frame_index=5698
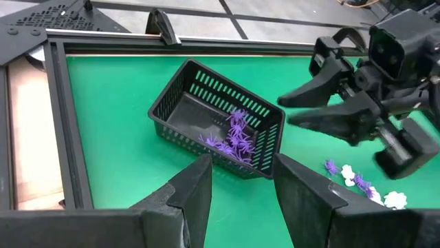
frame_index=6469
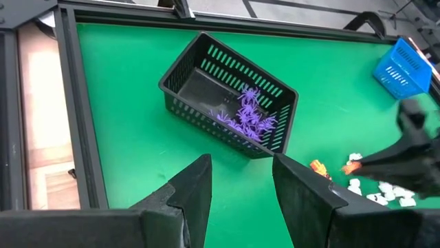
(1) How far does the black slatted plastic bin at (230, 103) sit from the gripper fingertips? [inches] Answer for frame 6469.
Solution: 8.2 in
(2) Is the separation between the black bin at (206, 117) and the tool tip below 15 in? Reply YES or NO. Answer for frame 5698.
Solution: YES
